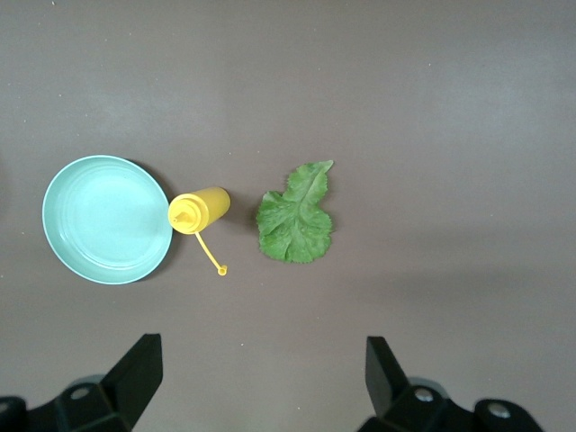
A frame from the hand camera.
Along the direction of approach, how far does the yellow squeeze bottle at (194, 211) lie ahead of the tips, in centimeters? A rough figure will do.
It's 23 centimeters.
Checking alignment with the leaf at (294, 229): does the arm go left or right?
Right for the leaf at (294, 229).
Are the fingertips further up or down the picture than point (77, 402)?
In the picture, the fingertips appear further up.
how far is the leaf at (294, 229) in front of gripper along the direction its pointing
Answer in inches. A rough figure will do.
The leaf at (294, 229) is 15 inches ahead.
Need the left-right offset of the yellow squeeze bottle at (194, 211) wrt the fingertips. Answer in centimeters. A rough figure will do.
Best guess: 9 centimeters to the left.
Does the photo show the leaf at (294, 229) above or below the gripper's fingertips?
In the photo, the leaf at (294, 229) is above the gripper's fingertips.
